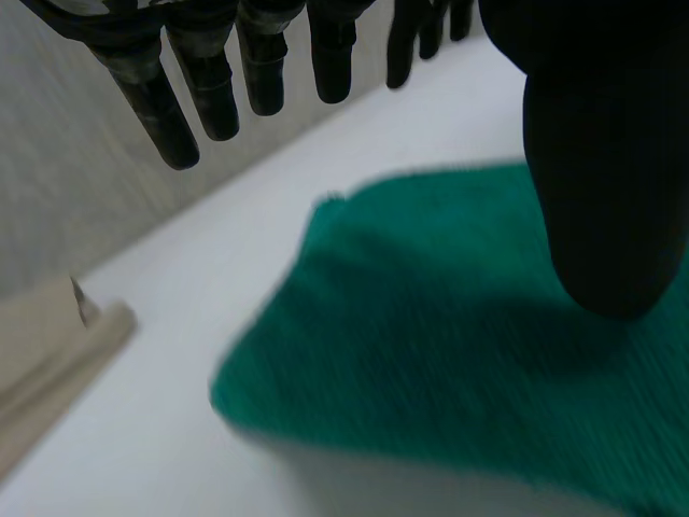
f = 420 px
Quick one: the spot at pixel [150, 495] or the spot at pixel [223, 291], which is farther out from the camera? Comparing how far the spot at pixel [223, 291] and the spot at pixel [150, 495] are from the camera, the farther is the spot at pixel [223, 291].
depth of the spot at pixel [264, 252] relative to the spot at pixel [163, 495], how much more In this image, the spot at pixel [264, 252] is behind the spot at pixel [163, 495] by roughly 18.0 cm.
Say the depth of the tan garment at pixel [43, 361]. The tan garment at pixel [43, 361] is at a depth of 31.6 cm.
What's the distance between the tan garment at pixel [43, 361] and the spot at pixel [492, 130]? Between the tan garment at pixel [43, 361] and the spot at pixel [492, 130], the distance is 42.0 cm.
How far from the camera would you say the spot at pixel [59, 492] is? From the lens, the spot at pixel [59, 492] is about 23.3 cm away.
